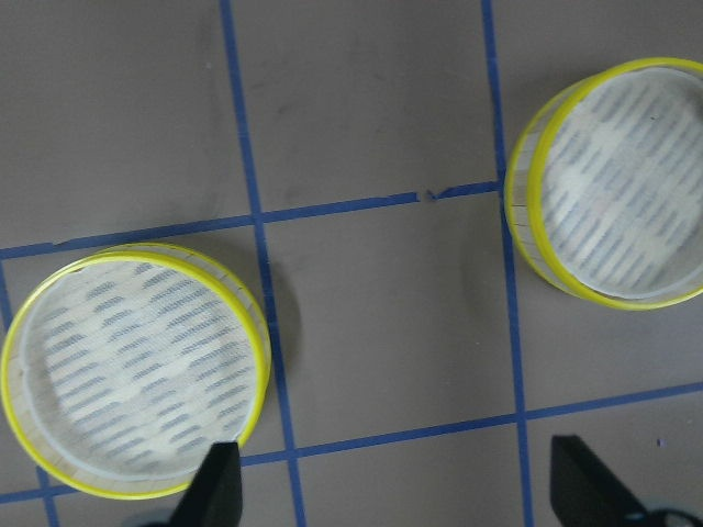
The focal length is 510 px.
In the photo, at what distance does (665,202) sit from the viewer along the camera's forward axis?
1.599 feet

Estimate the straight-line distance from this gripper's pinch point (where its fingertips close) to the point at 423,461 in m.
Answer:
0.400

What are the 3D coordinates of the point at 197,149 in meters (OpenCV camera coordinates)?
(-0.148, -0.102, 0.468)

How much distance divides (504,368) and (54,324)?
1.403 ft

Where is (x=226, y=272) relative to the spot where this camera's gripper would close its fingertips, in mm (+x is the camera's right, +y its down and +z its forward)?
(-132, -48, 308)

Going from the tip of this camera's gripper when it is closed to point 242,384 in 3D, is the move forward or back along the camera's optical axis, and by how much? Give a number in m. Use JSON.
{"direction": "forward", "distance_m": 0.310}

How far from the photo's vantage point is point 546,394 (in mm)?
526

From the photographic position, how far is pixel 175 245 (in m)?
0.473

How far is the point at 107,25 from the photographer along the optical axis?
1.471ft

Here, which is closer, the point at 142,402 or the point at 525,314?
the point at 142,402

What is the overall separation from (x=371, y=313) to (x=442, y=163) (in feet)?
0.528

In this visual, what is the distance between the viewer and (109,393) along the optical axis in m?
0.466

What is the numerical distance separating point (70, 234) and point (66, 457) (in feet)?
0.660

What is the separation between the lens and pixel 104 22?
17.63 inches

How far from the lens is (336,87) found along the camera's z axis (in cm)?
46.9

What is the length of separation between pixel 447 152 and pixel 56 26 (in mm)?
369

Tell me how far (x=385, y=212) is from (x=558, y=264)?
0.164 m

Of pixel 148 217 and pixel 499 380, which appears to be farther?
pixel 499 380

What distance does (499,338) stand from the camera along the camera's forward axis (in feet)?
1.688

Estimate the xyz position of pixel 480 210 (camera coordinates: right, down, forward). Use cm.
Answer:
(12.0, -4.9, 49.6)

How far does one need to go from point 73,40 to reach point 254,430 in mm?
400

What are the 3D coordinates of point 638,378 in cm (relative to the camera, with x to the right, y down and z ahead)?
(29.5, 12.4, 53.2)

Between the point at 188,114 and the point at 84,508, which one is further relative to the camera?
the point at 84,508

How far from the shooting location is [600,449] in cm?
53.8

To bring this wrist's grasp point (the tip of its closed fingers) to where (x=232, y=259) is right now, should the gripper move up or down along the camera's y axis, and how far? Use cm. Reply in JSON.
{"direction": "up", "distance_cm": 6.0}
